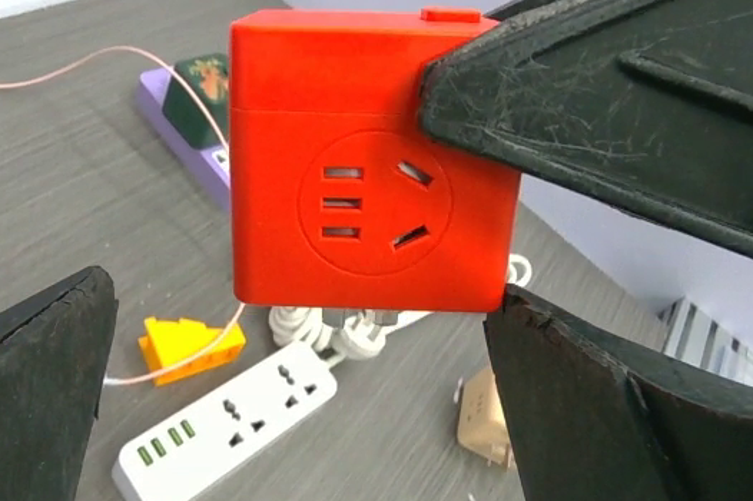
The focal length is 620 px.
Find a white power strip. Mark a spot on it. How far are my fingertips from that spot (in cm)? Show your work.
Where the fingertips would meet: at (301, 298), depth ≈ 14.9 cm
White power strip: at (206, 438), depth ≈ 39.5 cm
Forward = object depth - fingertip depth = 39.5 - 14.9 = 24.6 cm
Right of the fingertips ≈ -6.6 cm
Down from the fingertips ≈ 12.0 cm
Total distance = sqrt(forward^2 + right^2 + down^2) = sqrt(24.6^2 + (-6.6)^2 + 12.0^2) = 28.2 cm
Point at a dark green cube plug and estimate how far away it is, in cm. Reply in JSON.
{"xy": [202, 70], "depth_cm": 52.0}
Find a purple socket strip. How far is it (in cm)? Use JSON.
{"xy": [206, 162], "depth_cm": 54.3}
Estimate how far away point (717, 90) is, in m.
0.105
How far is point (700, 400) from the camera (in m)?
0.076
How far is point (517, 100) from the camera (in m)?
0.109
